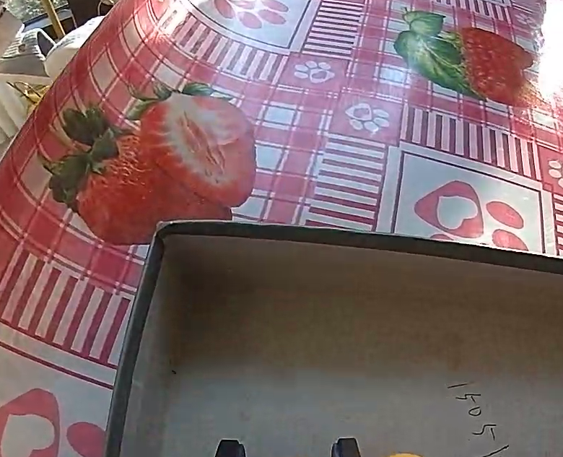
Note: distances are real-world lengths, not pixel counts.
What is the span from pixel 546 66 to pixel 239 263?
0.232 meters

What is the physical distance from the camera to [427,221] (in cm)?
16.6

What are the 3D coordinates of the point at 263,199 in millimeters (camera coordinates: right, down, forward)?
(-7, -11, 173)

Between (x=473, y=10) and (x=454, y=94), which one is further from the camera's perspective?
(x=473, y=10)

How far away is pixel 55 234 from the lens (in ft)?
0.448

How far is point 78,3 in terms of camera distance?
0.983 m

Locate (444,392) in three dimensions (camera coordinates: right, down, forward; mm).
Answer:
(51, 49, 125)

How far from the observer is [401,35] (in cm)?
23.5

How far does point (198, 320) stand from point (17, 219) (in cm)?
6.8

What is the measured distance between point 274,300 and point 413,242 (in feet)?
0.158

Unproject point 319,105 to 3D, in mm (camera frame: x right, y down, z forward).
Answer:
(17, -58, 201)

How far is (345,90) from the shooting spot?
20.6 cm

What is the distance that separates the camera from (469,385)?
12.5 centimetres

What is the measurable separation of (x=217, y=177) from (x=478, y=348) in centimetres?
11.6

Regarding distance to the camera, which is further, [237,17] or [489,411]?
[237,17]

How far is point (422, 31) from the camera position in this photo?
23.9cm

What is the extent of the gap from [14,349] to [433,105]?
0.201m

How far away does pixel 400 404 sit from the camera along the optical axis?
0.405ft

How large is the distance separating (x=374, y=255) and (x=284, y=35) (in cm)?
16.0

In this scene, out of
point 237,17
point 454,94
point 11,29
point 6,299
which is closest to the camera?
point 6,299

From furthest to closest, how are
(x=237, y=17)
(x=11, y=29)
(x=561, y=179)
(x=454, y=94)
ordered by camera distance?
(x=11, y=29)
(x=237, y=17)
(x=454, y=94)
(x=561, y=179)

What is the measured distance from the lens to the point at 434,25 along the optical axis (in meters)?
0.244

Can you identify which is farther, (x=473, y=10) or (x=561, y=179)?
(x=473, y=10)
